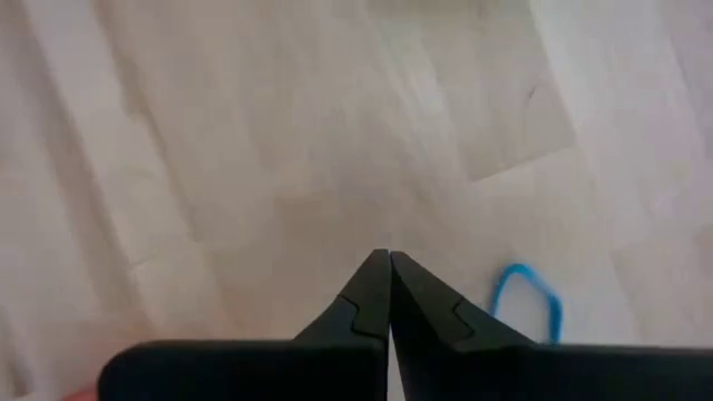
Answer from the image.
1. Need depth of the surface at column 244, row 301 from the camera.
18.9 centimetres
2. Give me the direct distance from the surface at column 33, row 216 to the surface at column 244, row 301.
13.5 centimetres
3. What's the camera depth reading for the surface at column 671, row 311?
15.6 centimetres
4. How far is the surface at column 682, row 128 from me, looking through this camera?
14.9 centimetres
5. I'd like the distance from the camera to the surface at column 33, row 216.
20.5 centimetres
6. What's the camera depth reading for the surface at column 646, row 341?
15.9 centimetres
